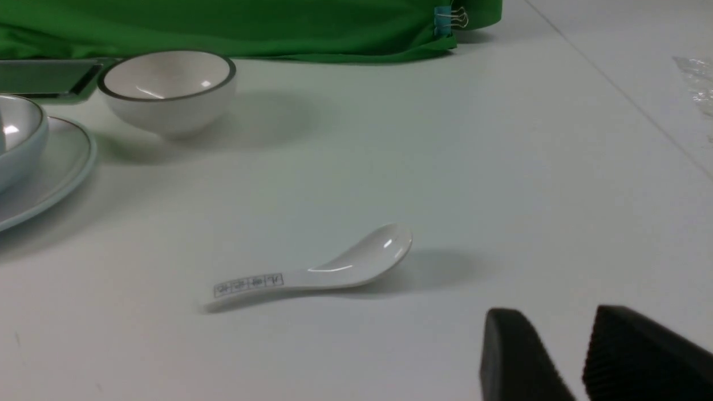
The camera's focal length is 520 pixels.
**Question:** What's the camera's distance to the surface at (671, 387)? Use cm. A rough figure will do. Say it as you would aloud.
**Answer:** eight centimetres

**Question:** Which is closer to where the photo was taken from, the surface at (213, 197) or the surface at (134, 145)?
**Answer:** the surface at (213, 197)

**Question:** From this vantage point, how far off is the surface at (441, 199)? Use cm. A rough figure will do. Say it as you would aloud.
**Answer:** forty centimetres

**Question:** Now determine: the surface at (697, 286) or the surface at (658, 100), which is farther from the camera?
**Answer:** the surface at (658, 100)

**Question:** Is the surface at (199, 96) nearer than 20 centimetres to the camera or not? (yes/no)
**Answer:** no

